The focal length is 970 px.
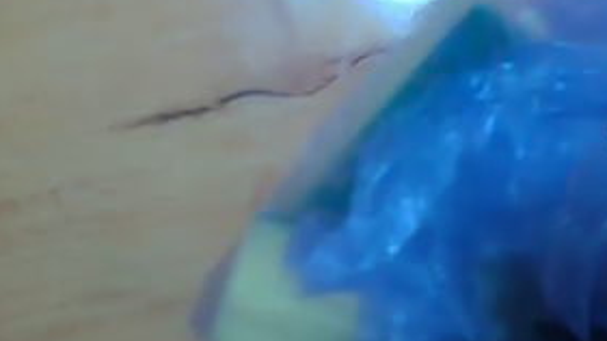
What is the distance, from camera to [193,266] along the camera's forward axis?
361 millimetres

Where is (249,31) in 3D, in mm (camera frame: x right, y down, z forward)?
(-19, -49, 347)

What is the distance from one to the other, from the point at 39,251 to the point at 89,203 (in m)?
0.025

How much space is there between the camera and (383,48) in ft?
1.119

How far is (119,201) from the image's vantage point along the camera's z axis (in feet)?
1.186

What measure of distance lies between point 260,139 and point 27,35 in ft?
0.296

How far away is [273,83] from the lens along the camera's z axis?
34.8 cm

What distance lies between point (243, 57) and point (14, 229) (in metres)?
0.104

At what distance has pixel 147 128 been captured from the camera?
1.169ft

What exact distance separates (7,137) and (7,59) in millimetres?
28

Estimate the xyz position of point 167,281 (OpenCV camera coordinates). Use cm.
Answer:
(-4.9, 4.0, 36.3)

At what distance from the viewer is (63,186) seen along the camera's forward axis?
0.364m

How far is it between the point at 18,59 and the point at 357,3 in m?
0.122

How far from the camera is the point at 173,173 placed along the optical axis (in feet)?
1.172

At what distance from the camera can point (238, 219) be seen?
0.356 m

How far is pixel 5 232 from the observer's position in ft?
1.210

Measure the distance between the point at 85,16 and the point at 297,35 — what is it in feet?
0.247

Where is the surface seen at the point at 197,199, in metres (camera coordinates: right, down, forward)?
(-0.038, 0.010, 0.357)
